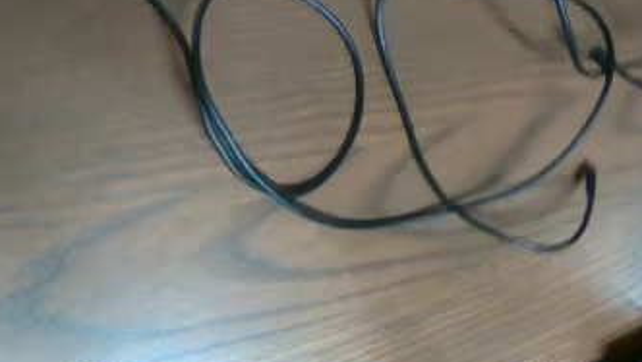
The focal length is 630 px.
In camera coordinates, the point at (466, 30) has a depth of 436mm.
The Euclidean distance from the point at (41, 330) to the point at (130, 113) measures 120mm.
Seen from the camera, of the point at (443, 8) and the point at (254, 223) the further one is the point at (443, 8).
